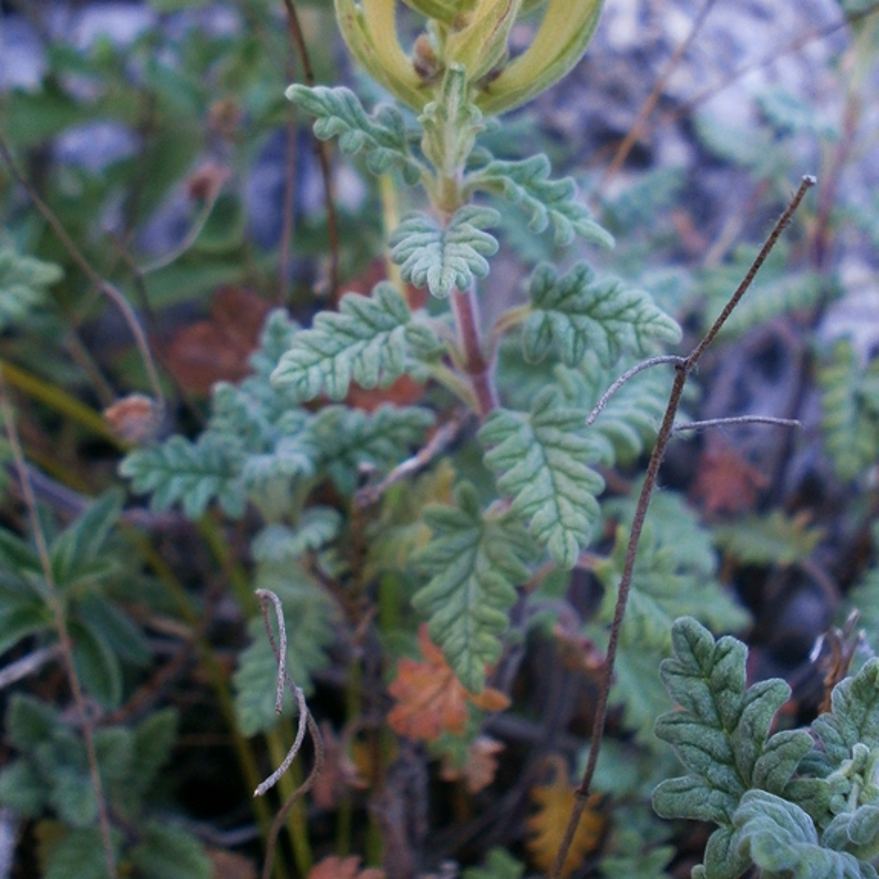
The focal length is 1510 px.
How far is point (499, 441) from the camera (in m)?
0.15
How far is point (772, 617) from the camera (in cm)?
22.1
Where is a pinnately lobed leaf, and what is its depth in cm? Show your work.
Location: (470, 581)
Edges: (467, 688), (473, 490)
Apparent span = √((473 - 467)² + (688 - 490)²) = 198 px
True span ≈ 1.9 cm
Distance from the camera = focal length · true span / apparent span = 1510 · 1.9 / 198 = 14.5 cm
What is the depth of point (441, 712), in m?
0.16
